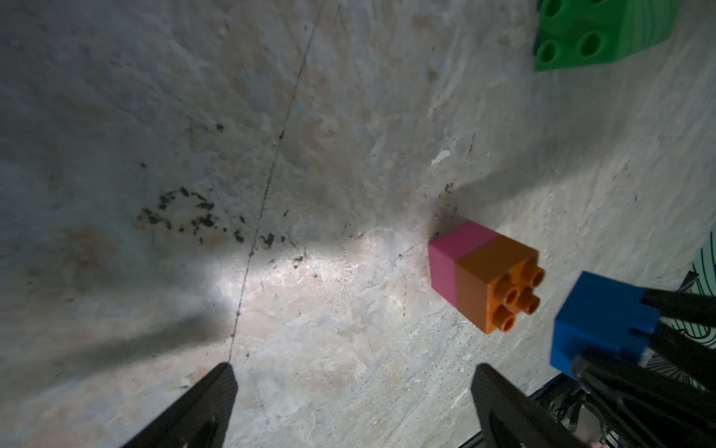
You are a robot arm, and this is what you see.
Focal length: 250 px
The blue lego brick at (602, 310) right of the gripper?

Yes.

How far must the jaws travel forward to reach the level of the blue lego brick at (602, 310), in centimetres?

1.8 centimetres.

